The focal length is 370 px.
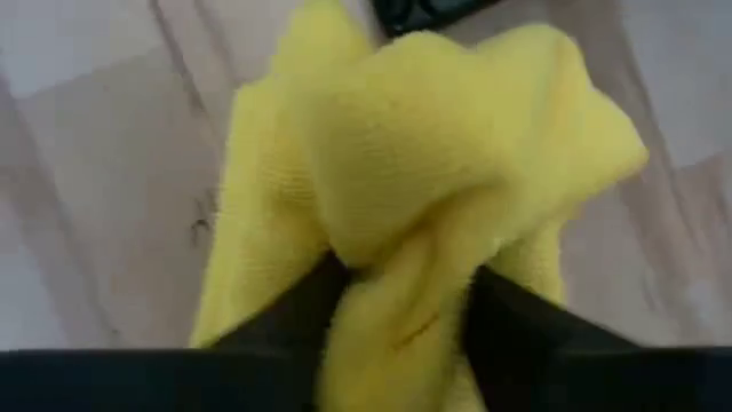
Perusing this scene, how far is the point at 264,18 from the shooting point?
107 mm

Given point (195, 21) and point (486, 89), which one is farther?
point (195, 21)

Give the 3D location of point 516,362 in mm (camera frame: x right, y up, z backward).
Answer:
(28, -28, -66)

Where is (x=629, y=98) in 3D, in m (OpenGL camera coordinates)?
(0.083, 0.034, -0.113)

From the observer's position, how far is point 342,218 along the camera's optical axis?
76 millimetres

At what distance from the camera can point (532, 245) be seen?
83mm

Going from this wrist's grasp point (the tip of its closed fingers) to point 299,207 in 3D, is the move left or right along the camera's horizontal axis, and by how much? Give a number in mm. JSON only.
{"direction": "left", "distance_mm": 24}

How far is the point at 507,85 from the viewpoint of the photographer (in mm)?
72

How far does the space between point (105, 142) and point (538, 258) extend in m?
0.121

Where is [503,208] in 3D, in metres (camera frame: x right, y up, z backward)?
(0.028, 0.000, -0.073)

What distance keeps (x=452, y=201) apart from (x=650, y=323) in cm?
9.5

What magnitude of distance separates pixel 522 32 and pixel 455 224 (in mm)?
46

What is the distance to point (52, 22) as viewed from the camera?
0.341 ft

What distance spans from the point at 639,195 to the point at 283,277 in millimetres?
112

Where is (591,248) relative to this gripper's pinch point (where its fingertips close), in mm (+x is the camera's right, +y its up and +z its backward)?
(62, 5, -6)

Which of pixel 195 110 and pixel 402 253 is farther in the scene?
pixel 195 110

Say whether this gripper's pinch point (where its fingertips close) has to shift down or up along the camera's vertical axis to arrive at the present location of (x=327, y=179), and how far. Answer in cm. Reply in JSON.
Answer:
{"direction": "up", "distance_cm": 2.4}

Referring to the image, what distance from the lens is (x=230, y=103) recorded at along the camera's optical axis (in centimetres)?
10.8

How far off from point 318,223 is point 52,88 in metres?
0.091

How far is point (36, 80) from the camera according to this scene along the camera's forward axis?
105mm

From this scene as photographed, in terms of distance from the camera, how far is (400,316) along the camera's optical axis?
0.079 metres

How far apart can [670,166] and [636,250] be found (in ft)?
0.093

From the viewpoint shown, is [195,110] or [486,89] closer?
[486,89]

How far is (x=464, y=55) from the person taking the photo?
73 millimetres

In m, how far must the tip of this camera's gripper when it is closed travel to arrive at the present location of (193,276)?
0.061
